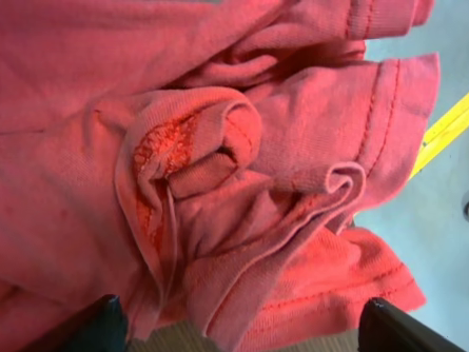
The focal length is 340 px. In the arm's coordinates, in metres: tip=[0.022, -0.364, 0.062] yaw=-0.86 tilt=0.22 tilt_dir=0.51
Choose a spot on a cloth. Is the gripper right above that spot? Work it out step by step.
Cloth: pixel (156, 142)
Going straight down, the gripper lands at: (240, 314)
Gap right in the picture ≈ -0.023 m
Gap up in the picture ≈ 0.046 m
Picture right, in the arm's axes = (cos(yaw), sin(yaw)) = (cos(-0.86), sin(-0.86)) = (0.652, -0.758)
Picture up, in the arm's axes = (-sin(yaw), cos(yaw)) = (0.758, 0.652)
Move = gap right × picture right + gap up × picture up = -0.023 × (0.652, -0.758) + 0.046 × (0.758, 0.652) = (0.020, 0.047) m
Target = tip + move = (0.022, -0.364) + (0.020, 0.047) = (0.042, -0.317) m
Length of the move = √(0.020² + 0.047²) = 0.051 m
Lined up (within 0.02 m)? 0.051 ≥ 0.02, so no
